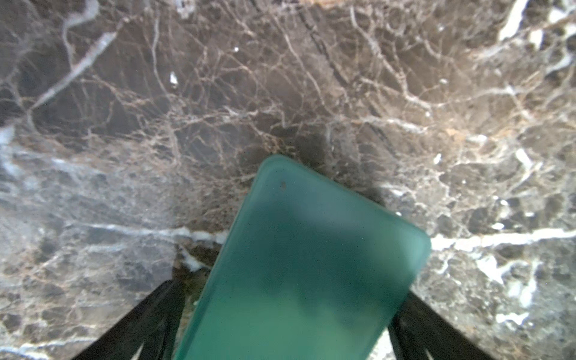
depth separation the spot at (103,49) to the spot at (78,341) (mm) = 21
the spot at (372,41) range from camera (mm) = 82
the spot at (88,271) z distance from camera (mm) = 91
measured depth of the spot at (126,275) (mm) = 93
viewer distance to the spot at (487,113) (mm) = 91
